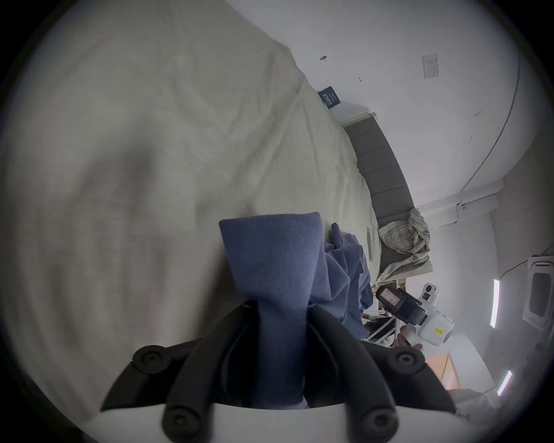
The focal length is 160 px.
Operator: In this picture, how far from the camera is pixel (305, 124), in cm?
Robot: Estimated at 32.7 centimetres.
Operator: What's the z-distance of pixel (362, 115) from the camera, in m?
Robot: I'd estimate 1.032 metres.
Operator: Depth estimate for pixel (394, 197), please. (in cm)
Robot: It's 81.9 centimetres away.
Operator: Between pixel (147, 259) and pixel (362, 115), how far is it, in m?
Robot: Straight line: 1.507 metres.
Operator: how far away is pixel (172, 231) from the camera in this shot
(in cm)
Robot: About 8.2 centimetres from the camera.
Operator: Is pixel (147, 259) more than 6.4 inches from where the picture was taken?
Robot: No.
